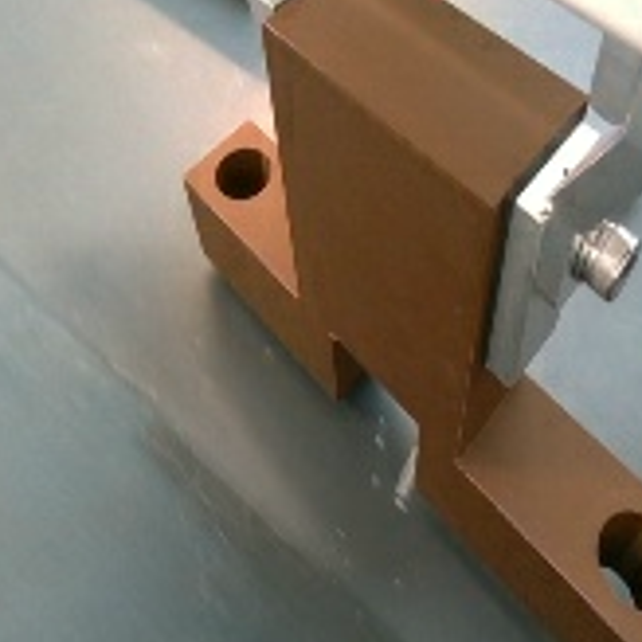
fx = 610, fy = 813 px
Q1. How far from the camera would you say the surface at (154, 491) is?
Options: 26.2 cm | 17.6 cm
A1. 17.6 cm

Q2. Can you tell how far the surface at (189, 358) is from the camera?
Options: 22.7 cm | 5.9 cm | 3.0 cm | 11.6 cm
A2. 22.7 cm

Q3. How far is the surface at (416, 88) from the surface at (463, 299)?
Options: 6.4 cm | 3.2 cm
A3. 3.2 cm

